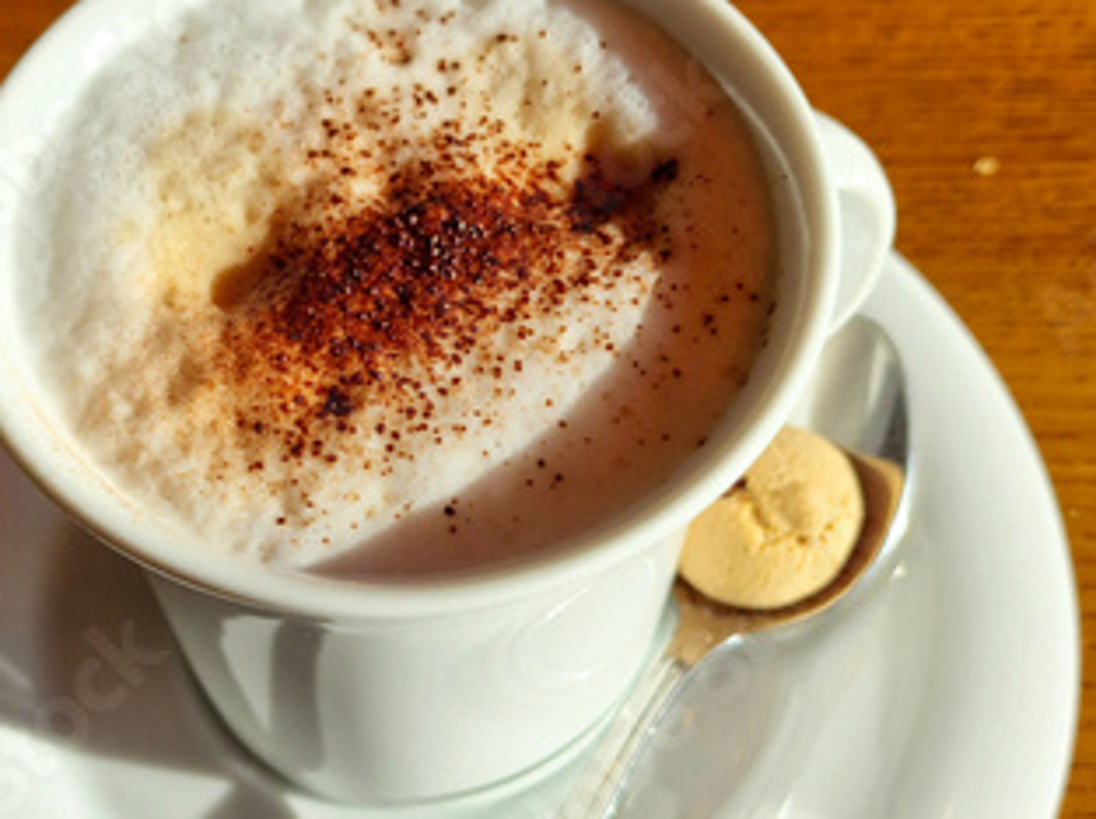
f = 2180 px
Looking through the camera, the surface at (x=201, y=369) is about 9 inches away.
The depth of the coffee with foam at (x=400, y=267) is 9 inches.
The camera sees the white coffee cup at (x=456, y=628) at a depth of 9 inches.
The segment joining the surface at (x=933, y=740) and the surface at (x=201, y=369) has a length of 4 inches.
